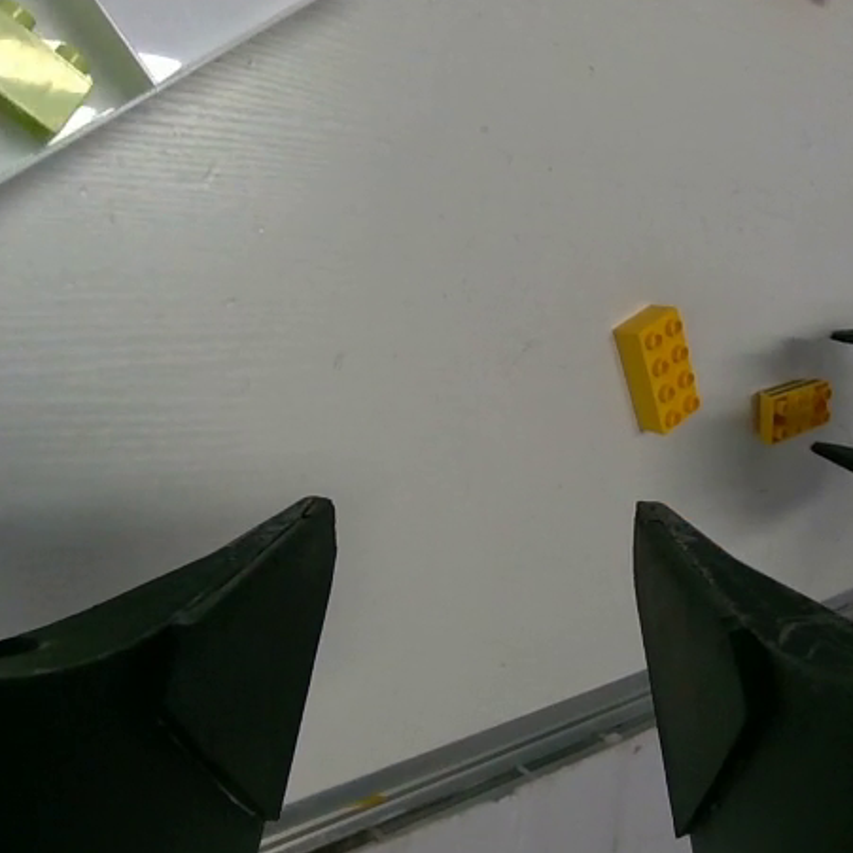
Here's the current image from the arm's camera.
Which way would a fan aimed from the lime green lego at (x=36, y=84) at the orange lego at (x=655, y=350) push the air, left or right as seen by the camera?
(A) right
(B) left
(A)
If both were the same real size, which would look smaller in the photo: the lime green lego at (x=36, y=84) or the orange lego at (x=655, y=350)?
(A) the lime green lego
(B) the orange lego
(B)
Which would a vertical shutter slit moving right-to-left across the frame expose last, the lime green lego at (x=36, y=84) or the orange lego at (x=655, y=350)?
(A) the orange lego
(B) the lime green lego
(B)
